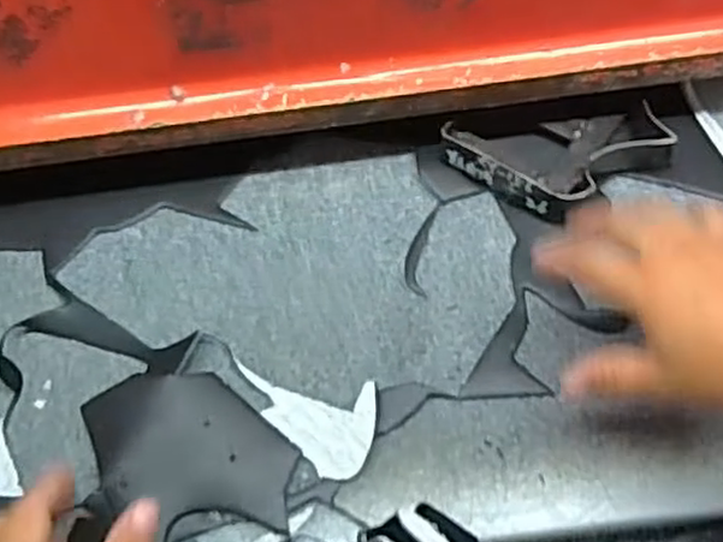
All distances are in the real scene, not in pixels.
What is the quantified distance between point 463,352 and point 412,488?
89mm

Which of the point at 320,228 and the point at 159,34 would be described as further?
the point at 320,228

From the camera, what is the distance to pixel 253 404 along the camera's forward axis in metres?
0.489

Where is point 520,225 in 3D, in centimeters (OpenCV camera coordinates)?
(10.7, -3.1, 53.5)

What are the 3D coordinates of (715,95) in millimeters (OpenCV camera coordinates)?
(259, -129, 575)

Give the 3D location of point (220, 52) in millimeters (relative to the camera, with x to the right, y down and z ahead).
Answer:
(-86, -134, 501)

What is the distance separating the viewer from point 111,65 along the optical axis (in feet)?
1.636

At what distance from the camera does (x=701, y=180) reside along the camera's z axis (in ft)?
1.768

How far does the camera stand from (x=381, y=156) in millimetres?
575

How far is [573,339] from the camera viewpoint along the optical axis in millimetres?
495

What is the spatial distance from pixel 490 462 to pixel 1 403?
11.77 inches

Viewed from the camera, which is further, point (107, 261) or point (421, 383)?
point (107, 261)

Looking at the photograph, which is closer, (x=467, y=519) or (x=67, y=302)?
(x=467, y=519)

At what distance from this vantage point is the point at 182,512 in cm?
46.5

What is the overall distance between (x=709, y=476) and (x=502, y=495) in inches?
4.69

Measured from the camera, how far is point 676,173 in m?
0.544

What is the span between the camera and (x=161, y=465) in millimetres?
476

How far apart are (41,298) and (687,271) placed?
400mm

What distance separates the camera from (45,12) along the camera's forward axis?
0.460m

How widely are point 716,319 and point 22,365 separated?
40.8cm

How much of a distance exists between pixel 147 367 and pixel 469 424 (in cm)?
20.3
